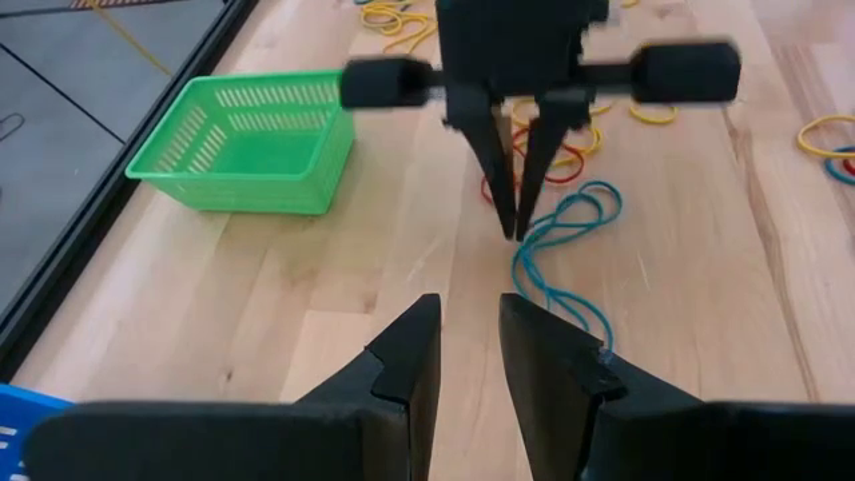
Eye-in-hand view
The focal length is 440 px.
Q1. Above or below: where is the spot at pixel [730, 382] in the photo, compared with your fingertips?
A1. In the photo, the spot at pixel [730, 382] is below the fingertips.

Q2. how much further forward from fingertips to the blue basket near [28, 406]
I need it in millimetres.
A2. Around 90 mm forward.

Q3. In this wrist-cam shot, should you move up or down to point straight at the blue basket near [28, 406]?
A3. Down, in the camera frame.

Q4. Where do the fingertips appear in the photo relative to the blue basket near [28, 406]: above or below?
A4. The fingertips appear above the blue basket near [28, 406] in the photo.

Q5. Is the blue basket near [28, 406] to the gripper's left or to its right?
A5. Pretty sure it's left.

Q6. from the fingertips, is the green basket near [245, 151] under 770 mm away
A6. yes

